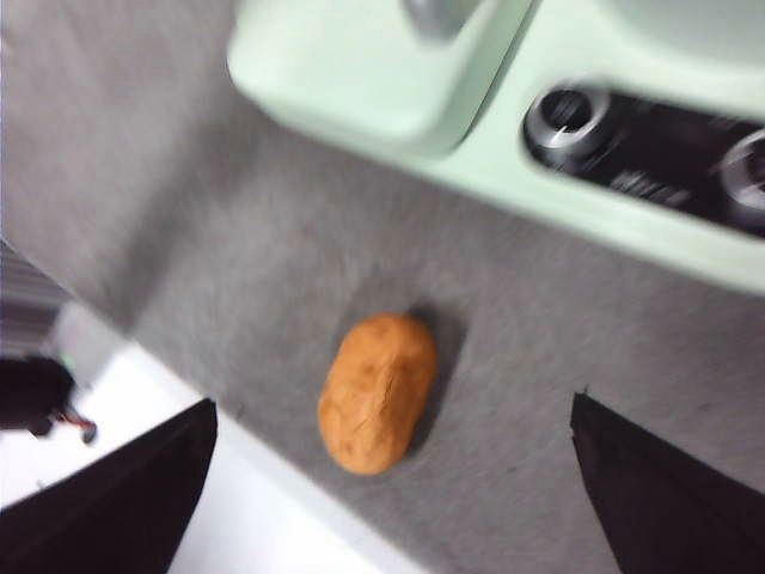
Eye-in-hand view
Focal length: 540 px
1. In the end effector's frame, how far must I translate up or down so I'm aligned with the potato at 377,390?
Down 8.4cm
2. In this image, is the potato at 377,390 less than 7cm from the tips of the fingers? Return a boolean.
False
